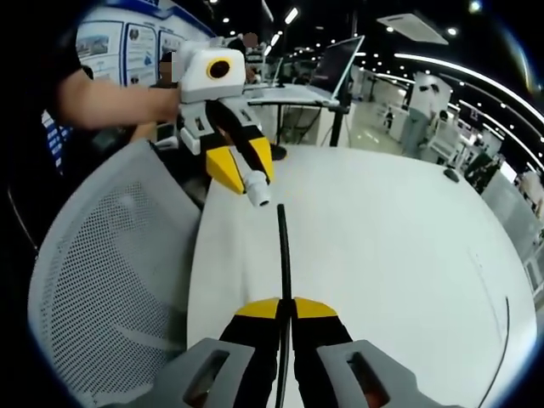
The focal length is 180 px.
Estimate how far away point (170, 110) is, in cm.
20.6
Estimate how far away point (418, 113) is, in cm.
210.4
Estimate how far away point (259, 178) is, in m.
0.151
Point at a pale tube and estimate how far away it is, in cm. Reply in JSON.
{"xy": [257, 189], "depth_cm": 14.5}
